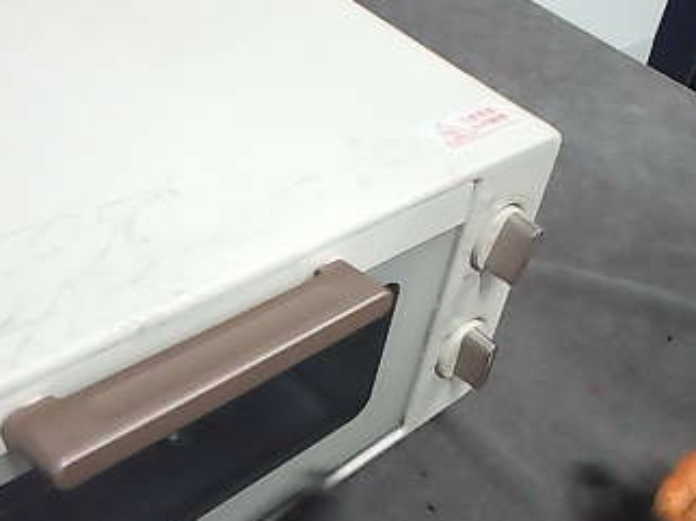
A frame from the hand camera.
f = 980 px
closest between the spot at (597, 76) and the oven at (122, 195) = the oven at (122, 195)
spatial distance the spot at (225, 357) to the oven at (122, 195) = 3.1 inches
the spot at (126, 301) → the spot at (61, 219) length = 1.8 inches
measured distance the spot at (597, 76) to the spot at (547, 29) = 4.3 inches
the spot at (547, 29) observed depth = 43.2 inches
